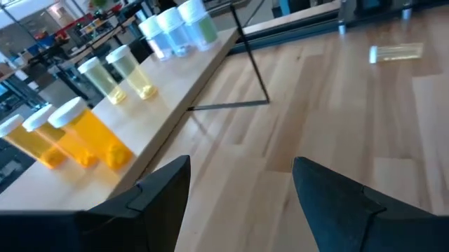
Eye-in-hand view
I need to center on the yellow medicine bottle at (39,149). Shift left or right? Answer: left
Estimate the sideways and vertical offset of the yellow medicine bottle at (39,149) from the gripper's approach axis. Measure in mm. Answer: The gripper should go 211 mm left and 49 mm down.
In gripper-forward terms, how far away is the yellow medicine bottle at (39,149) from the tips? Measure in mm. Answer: Looks like 122 mm.
